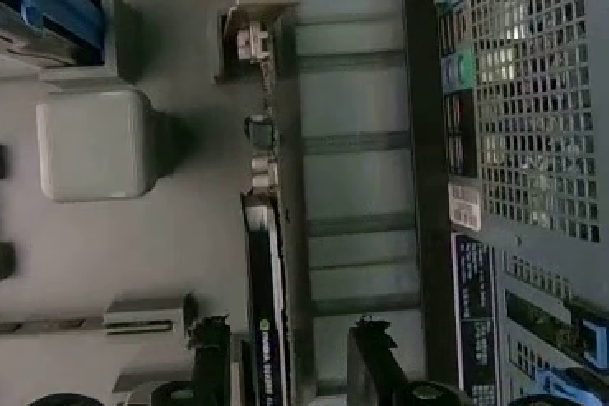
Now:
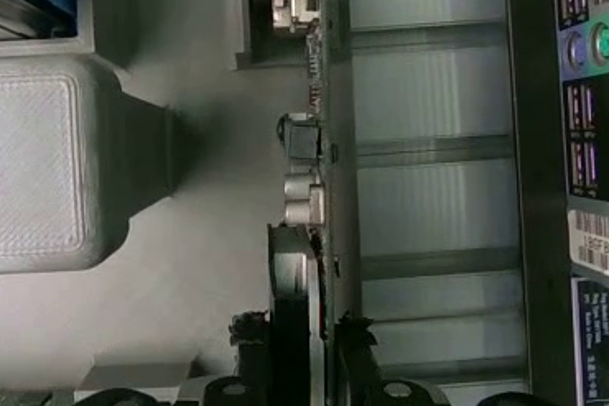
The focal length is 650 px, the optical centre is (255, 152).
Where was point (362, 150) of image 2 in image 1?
[307, 142]
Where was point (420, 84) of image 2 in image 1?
[348, 95]
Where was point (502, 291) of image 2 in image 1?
[404, 242]
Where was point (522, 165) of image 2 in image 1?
[417, 151]
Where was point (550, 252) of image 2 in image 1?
[436, 214]
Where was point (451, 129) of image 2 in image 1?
[371, 126]
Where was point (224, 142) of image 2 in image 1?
[207, 137]
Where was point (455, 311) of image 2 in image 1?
[375, 259]
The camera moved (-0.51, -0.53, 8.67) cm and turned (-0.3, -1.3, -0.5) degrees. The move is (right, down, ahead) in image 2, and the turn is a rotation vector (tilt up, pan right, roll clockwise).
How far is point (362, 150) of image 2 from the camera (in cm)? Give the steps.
Same point in image 1: (307, 142)
Lens distortion: small
Corrected for the turn = (307, 142) rotated by (0.3, 1.3, 0.5) degrees = (322, 139)
Disparity in x = 322 − 362 = -40 px
Pixels from centre = 322 − 255 = 67 px
Depth = (focal length × move right − pixels from centre × move ahead) / disparity = (650 × (-0.51) − 67 × 8.67) / (-40) = (-331.5 − 580.89) / (-40) = -912.39 / (-40) = 22.8 cm
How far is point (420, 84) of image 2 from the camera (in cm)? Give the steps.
Same point in image 1: (348, 95)
Lens distortion: small
Corrected for the turn = (348, 95) rotated by (0.3, 1.3, 0.5) degrees = (364, 92)
Disparity in x = 364 − 420 = -56 px
Pixels from centre = 364 − 255 = 109 px
Depth = (focal length × move right − pixels from centre × move ahead) / disparity = (650 × (-0.51) − 109 × 8.67) / (-56) = (-331.5 − 945.03) / (-56) = -1276.53 / (-56) = 22.8 cm
